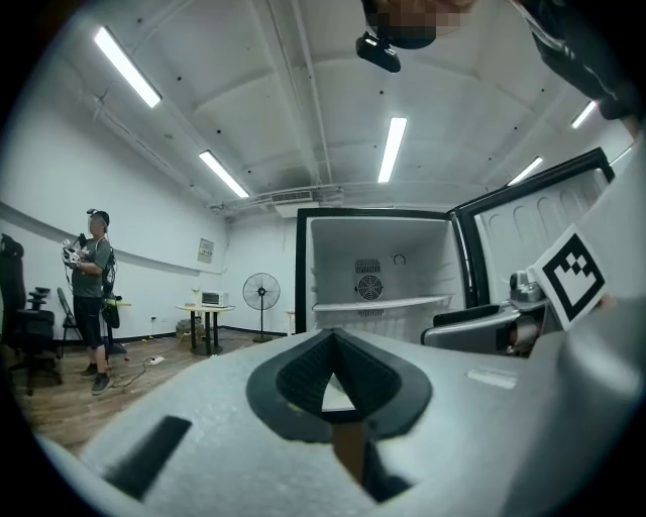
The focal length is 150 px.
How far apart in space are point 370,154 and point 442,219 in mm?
3008

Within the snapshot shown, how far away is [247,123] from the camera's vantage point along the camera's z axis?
1749mm

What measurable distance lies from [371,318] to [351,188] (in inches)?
130.14

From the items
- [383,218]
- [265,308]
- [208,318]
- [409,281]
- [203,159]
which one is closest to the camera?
[383,218]

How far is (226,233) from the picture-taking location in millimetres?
3756

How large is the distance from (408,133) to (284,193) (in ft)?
8.736

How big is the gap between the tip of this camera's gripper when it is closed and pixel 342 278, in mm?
394

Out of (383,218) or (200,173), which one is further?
(200,173)

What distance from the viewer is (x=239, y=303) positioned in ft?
10.893

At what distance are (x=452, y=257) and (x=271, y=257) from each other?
3572 millimetres

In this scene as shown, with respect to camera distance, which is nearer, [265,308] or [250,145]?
[250,145]

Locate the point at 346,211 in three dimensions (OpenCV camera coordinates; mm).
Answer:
(46, -99, 332)

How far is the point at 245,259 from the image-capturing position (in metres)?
3.552

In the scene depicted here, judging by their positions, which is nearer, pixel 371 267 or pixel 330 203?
pixel 371 267

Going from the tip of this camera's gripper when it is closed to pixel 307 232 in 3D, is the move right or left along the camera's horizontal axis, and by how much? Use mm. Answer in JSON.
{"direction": "left", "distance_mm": 48}

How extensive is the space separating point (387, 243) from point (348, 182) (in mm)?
3366

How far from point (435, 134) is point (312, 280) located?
3.576 metres

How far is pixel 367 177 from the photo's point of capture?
320.6cm

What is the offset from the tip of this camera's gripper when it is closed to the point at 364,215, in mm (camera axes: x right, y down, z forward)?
(78, -144, 219)

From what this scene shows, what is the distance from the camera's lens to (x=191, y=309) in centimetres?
177.0

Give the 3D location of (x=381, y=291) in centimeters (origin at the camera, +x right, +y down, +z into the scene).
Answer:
(18.2, 11.8, 48.4)

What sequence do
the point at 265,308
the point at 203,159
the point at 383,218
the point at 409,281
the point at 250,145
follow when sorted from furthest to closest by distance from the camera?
the point at 265,308 → the point at 250,145 → the point at 203,159 → the point at 409,281 → the point at 383,218

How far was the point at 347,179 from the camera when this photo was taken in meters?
3.259

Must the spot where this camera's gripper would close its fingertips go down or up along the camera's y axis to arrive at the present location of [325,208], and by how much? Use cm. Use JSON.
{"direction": "up", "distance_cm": 16.0}

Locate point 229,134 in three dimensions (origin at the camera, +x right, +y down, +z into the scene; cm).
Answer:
(-156.7, -197.0, 184.3)

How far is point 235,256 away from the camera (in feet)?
11.781

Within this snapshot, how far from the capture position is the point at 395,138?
5.007 ft
